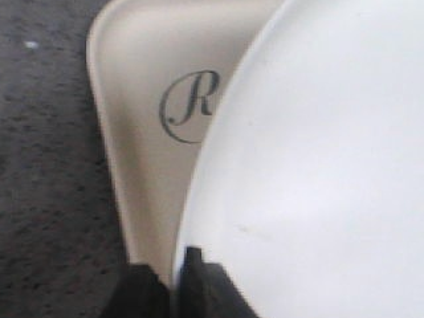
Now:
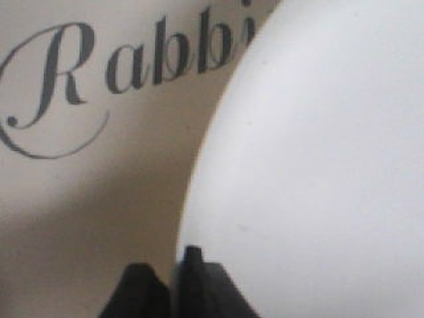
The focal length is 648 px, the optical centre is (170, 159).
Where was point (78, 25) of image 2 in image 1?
[210, 72]
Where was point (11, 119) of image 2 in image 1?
[170, 119]
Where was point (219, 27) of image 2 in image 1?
hidden
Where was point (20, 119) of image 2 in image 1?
[175, 120]
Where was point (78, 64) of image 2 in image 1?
[209, 92]
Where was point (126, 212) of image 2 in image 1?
hidden
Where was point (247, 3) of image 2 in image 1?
hidden
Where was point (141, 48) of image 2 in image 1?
hidden
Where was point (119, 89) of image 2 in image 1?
hidden
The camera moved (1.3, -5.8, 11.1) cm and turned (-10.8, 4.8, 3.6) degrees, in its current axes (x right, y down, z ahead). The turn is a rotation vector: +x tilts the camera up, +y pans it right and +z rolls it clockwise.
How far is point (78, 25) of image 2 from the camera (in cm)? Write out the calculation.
Same point in image 1: (210, 72)
Lens distortion: small
With the camera's turn undone = (210, 72) rotated by (10.8, -4.8, -3.6) degrees = (146, -58)
Shift in y = -58 − 25 = -83 px
Pixels from centre = -58 − 159 = -217 px
Depth = (focal length × move down − pixels from centre × move ahead) ÷ shift = (648 × (-5.8) − (-217) × 11.1) ÷ (-83) = (-3758.4 − (-2408.7)) ÷ (-83) = -1349.7 ÷ (-83) = 16.3 cm
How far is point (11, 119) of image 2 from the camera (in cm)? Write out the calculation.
Same point in image 1: (170, 119)
Lens distortion: small
With the camera's turn undone = (170, 119) rotated by (10.8, -4.8, -3.6) degrees = (108, -5)
Shift in y = -5 − 119 = -124 px
Pixels from centre = -5 − 159 = -164 px
Depth = (focal length × move down − pixels from centre × move ahead) ÷ shift = (648 × (-5.8) − (-164) × 11.1) ÷ (-124) = (-3758.4 − (-1820.4)) ÷ (-124) = -1938 ÷ (-124) = 15.6 cm
